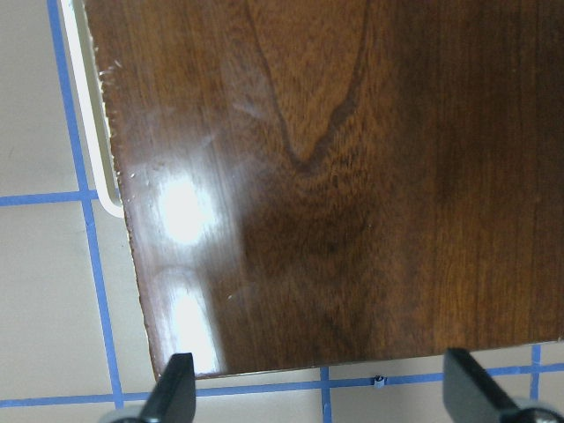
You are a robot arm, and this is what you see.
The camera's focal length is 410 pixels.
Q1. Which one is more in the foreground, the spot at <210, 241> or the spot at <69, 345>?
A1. spot at <210, 241>

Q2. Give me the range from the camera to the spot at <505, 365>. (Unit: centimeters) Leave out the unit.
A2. 47.0

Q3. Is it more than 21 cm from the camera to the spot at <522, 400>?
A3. yep

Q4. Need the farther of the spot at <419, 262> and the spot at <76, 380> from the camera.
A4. spot at <76, 380>

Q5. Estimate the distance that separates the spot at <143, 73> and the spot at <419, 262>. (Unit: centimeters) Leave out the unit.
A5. 17.6

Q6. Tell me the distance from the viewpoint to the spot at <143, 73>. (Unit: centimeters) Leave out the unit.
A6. 20.7

